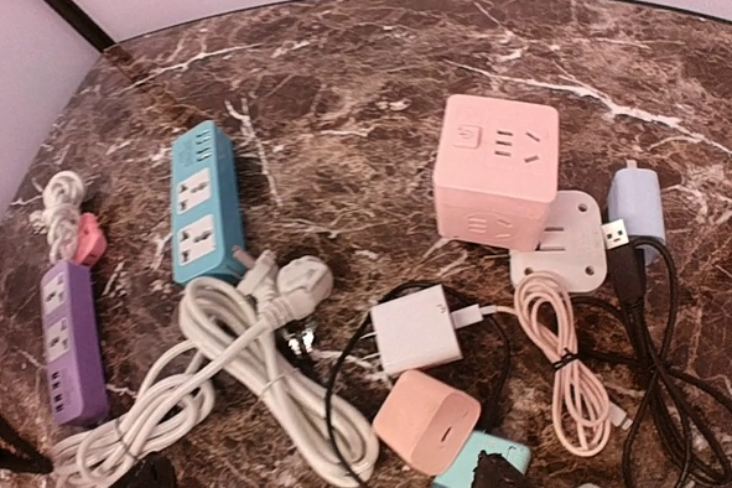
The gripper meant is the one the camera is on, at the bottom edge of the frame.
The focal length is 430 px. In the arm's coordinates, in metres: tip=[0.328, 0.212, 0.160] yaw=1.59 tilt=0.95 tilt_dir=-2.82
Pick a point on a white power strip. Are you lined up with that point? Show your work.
White power strip: pixel (571, 250)
Going straight down, the gripper lands at: (415, 463)
Offset right in the image ≈ 0.095 m
Offset up in the image ≈ 0.104 m
Image right, in the arm's axes = (cos(yaw), sin(yaw)) = (cos(1.59), sin(1.59)) = (-0.019, 1.000)
Image up, in the arm's axes = (-sin(yaw), cos(yaw)) = (-1.000, -0.019)
Move = offset right × image right + offset up × image up = 0.095 × (-0.019, 1.000) + 0.104 × (-1.000, -0.019) = (-0.106, 0.093) m
New position = tip + move = (0.328, 0.212) + (-0.106, 0.093) = (0.222, 0.305) m
Length of the move = √((-0.106)² + 0.093²) = 0.141 m
Lined up (within 0.02 m)? 0.141 ≥ 0.02, so no
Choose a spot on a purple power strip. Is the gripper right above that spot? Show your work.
Purple power strip: pixel (76, 374)
Going straight down, the gripper lands at: (415, 463)
Offset right in the image ≈ -0.282 m
Offset up in the image ≈ 0.057 m
Image right, in the arm's axes = (cos(yaw), sin(yaw)) = (cos(1.59), sin(1.59)) = (-0.019, 1.000)
Image up, in the arm's axes = (-sin(yaw), cos(yaw)) = (-1.000, -0.019)
Move = offset right × image right + offset up × image up = -0.282 × (-0.019, 1.000) + 0.057 × (-1.000, -0.019) = (-0.052, -0.283) m
New position = tip + move = (0.328, 0.212) + (-0.052, -0.283) = (0.276, -0.071) m
Length of the move = √((-0.052)² + (-0.283)²) = 0.288 m
Lined up (within 0.02 m)? 0.288 ≥ 0.02, so no
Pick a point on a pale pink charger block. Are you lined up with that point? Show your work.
Pale pink charger block: pixel (497, 165)
Going straight down, the gripper lands at: (415, 463)
Offset right in the image ≈ 0.058 m
Offset up in the image ≈ 0.128 m
Image right, in the arm's axes = (cos(yaw), sin(yaw)) = (cos(1.59), sin(1.59)) = (-0.019, 1.000)
Image up, in the arm's axes = (-sin(yaw), cos(yaw)) = (-1.000, -0.019)
Move = offset right × image right + offset up × image up = 0.058 × (-0.019, 1.000) + 0.128 × (-1.000, -0.019) = (-0.129, 0.056) m
New position = tip + move = (0.328, 0.212) + (-0.129, 0.056) = (0.199, 0.268) m
Length of the move = √((-0.129)² + 0.056²) = 0.141 m
Lined up (within 0.02 m)? 0.141 ≥ 0.02, so no
